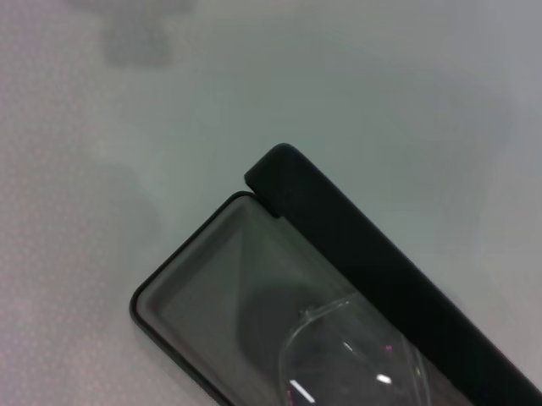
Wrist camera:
(1) Which of the spot at (516, 54) or the spot at (86, 131) is the shorter distance from the camera? Tell me briefly.
Solution: the spot at (86, 131)
(2) Depth of the spot at (369, 46) from the viewer? I need it in inches. Tell me briefly.
Solution: 11 inches from the camera.
(3) What's the camera depth reading for the spot at (341, 124)? I need it in inches. Tell me briefly.
Solution: It's about 10 inches away.
(4) From this vantage point, how far off is the spot at (465, 45)? I need it in inches. Tell me briefly.
Solution: The camera is 12 inches from the spot at (465, 45).
